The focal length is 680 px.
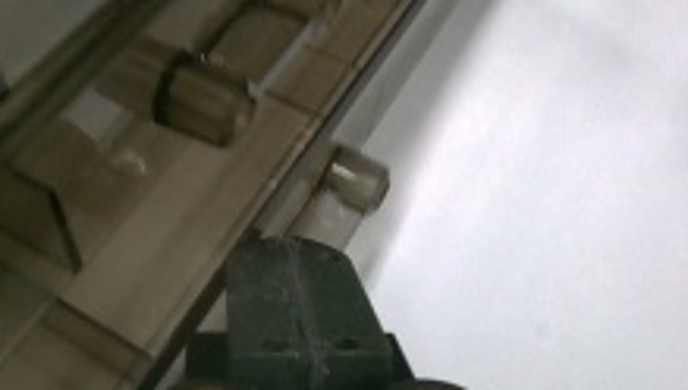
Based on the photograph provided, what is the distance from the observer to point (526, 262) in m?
0.149

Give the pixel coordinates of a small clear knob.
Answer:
(356, 174)

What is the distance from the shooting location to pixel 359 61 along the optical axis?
17.1 centimetres

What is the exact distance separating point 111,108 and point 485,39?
12.9 centimetres

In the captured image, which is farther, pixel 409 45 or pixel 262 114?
pixel 409 45

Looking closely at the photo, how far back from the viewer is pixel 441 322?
0.137 meters

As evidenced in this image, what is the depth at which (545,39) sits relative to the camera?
191 millimetres

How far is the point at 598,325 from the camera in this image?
144 mm

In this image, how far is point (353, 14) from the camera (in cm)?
18.1

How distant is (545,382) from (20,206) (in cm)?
10.3

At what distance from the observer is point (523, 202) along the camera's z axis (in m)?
0.158

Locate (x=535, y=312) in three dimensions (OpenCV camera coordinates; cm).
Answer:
(3.7, 2.4, 14.2)

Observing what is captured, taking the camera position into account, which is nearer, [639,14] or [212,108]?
[212,108]

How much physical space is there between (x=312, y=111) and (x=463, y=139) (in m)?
0.035

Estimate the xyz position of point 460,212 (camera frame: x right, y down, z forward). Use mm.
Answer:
(24, 4, 153)

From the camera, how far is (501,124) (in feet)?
0.559

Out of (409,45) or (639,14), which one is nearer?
(409,45)
